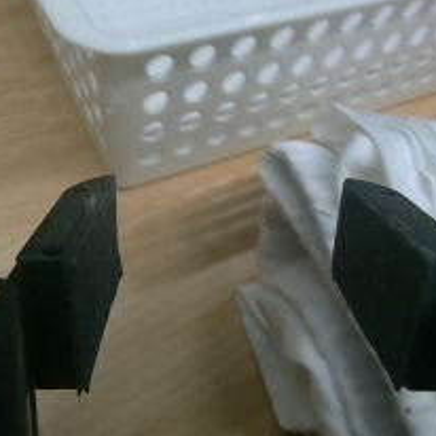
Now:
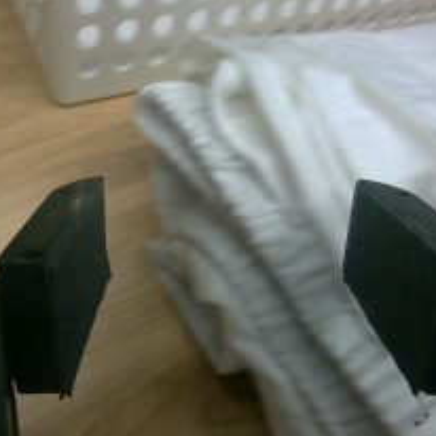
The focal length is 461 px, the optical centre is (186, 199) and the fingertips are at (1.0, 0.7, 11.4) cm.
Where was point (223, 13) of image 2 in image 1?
[282, 94]
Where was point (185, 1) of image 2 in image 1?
[247, 90]
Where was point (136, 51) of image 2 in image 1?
[197, 136]
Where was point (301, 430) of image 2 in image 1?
out of view
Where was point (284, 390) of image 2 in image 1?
out of view
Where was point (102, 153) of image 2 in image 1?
[166, 238]
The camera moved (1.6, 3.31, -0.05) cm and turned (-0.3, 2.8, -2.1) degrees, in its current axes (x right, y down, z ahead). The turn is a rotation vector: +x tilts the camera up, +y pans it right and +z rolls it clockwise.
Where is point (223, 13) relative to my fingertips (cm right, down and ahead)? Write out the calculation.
In image 1: (282, 94)
Lens distortion: small
Corrected for the turn = (282, 94) rotated by (0.3, -2.8, 2.1) degrees = (263, 96)
Disparity in y = 96 − 13 = 83 px
Pixels from centre = 96 − 199 = -103 px
Depth = (focal length × move down − pixels from centre × move ahead) / disparity = (461 × 3.31 − (-103) × (-0.05)) / 83 = (1525.91 − 5.15) / 83 = 1520.76 / 83 = 18.3 cm
Right of the camera = (x − centre x) × depth / focal length = (223 − 186) × 18.3 / 461 = 1.5 cm
Down from the camera = (y − centre y) × depth / focal length = (13 − 199) × 18.3 / 461 = -7.4 cm
Offset = (right, down, depth) − fingertips = (1.5, -7.4, 18.3) − (1.0, 0.7, 11.4) = (0.5, -8.1, 6.9) cm
Would the fingertips close on that exact spot? no
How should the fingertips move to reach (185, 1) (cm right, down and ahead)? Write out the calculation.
In image 1: (247, 90)
Lens distortion: small
Corrected for the turn = (247, 90) rotated by (0.3, -2.8, 2.1) degrees = (228, 90)
Disparity in y = 90 − 1 = 89 px
Pixels from centre = 90 − 199 = -109 px
Depth = (focal length × move down − pixels from centre × move ahead) / disparity = (461 × 3.31 − (-109) × (-0.05)) / 89 = (1525.91 − 5.45) / 89 = 1520.46 / 89 = 17.1 cm
Right of the camera = (x − centre x) × depth / focal length = (185 − 186) × 17.1 / 461 = 0.0 cm
Down from the camera = (y − centre y) × depth / focal length = (1 − 199) × 17.1 / 461 = -7.3 cm
Offset = (right, down, depth) − fingertips = (0.0, -7.3, 17.1) − (1.0, 0.7, 11.4) = (-1.0, -8.0, 5.7) cm
Would the fingertips close on that exact spot? no
